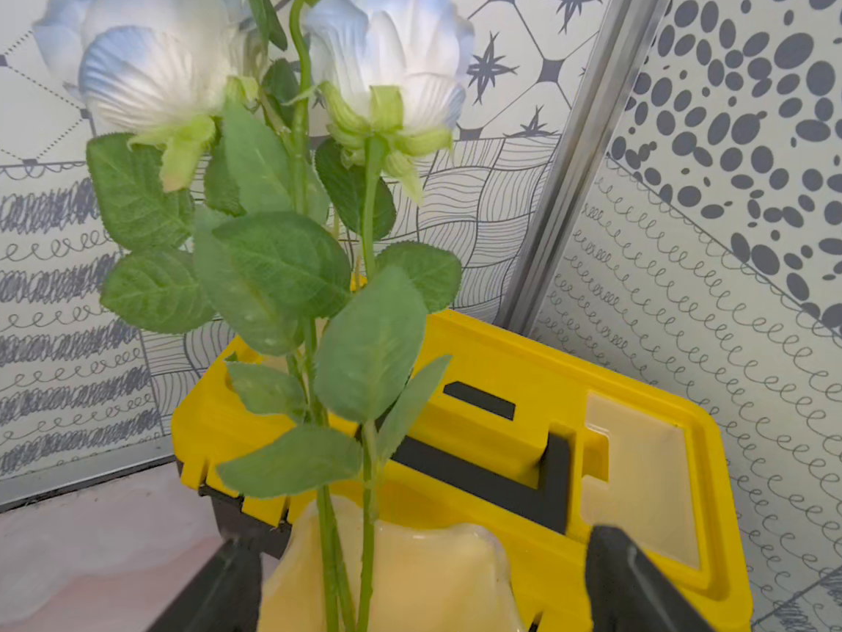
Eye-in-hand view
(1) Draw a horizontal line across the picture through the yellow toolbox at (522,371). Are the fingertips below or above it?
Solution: below
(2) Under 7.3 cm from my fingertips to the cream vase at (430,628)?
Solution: no
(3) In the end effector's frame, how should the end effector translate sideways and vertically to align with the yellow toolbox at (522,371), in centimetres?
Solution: right by 7.2 cm; down by 12.9 cm
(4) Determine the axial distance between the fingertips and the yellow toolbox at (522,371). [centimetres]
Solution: 22.8 cm
